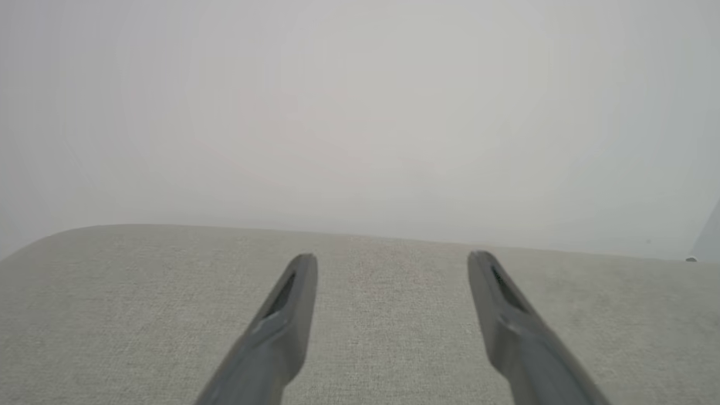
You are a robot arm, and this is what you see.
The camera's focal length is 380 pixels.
1. Please give distance of the point at (x=153, y=287) from the point at (x=368, y=113). (in inches) No need to be exact. Use a full sentence.
The direct distance between the point at (x=153, y=287) and the point at (x=368, y=113) works out to 13 in.
2. Please give distance of the point at (x=459, y=145) from the point at (x=438, y=25). (in inches) No need to be exact. Use a full sentence.
The direct distance between the point at (x=459, y=145) and the point at (x=438, y=25) works out to 7 in.
3. Please give distance of the point at (x=619, y=349) from the point at (x=126, y=187). (in inches) No need to be exact. Use a full sentence.
The direct distance between the point at (x=619, y=349) and the point at (x=126, y=187) works out to 25 in.
4. How far back from the lens is the point at (x=589, y=295)? (in inches) No need to be exact. Use a full sentence.
The distance between the lens and the point at (x=589, y=295) is 14 in.
5. What's the extra depth of the point at (x=459, y=145) beyond the point at (x=619, y=349)? (in inches) No need to be exact. Use a full sentence.
The difference in camera distance, the point at (x=459, y=145) minus the point at (x=619, y=349), is 11 in.
